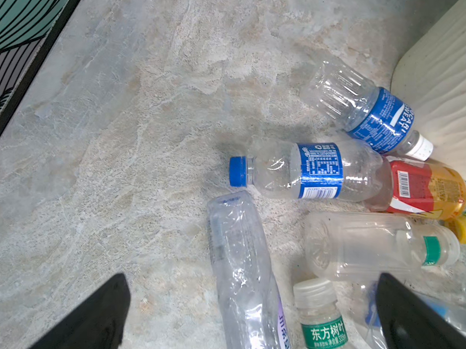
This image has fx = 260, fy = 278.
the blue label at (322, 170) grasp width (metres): 0.041
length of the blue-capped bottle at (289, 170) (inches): 6.6
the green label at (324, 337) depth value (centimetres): 23.0
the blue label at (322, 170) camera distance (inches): 10.0
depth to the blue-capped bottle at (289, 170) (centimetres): 25.6
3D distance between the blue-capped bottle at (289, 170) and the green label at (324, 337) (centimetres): 14.2
